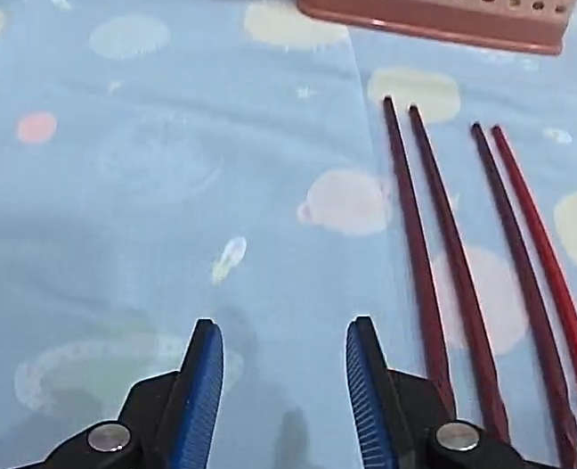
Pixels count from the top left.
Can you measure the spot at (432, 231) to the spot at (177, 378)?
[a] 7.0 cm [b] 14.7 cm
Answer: b
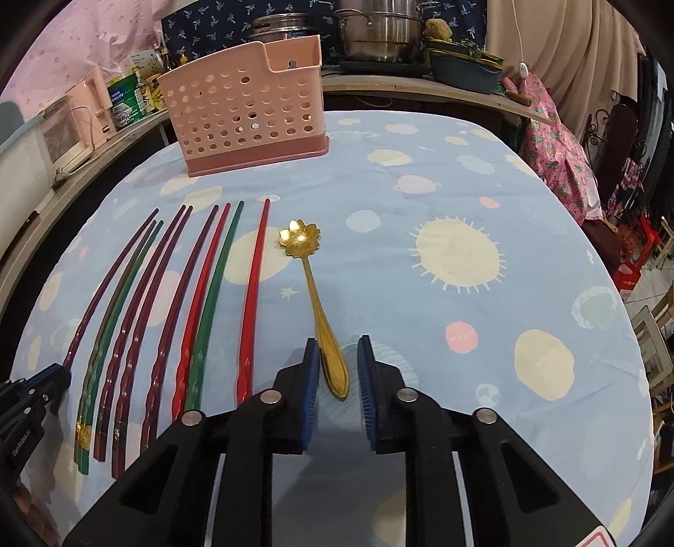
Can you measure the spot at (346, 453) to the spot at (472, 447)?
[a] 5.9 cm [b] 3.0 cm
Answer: a
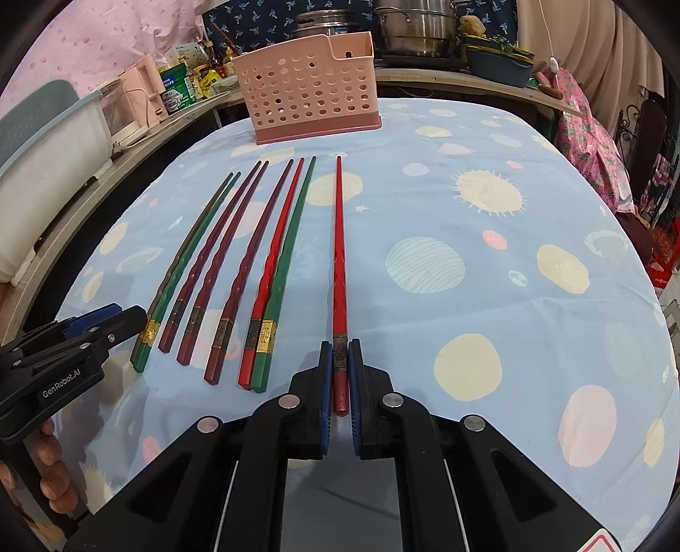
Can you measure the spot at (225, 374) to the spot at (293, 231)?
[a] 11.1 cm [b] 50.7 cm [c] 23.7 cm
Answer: a
